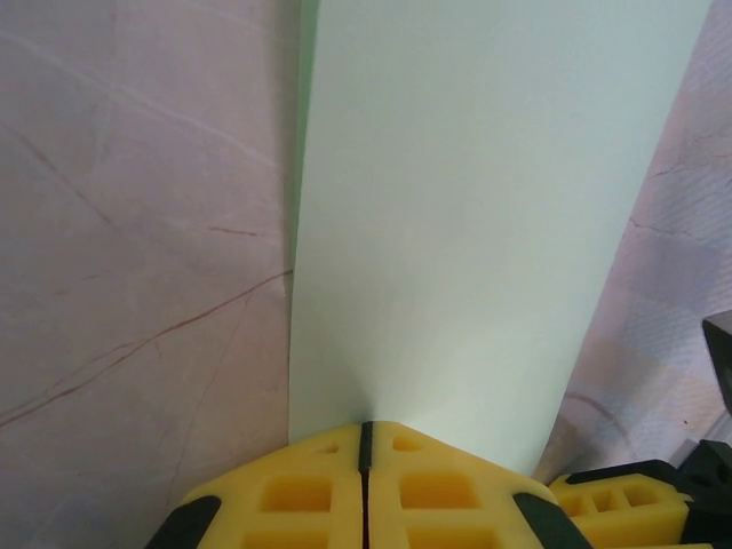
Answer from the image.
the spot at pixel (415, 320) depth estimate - 9.0 cm
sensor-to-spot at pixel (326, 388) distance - 8.2 cm
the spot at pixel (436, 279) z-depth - 9.0 cm
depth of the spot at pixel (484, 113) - 8.2 cm
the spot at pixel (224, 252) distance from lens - 6.1 cm
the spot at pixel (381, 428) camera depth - 8.5 cm
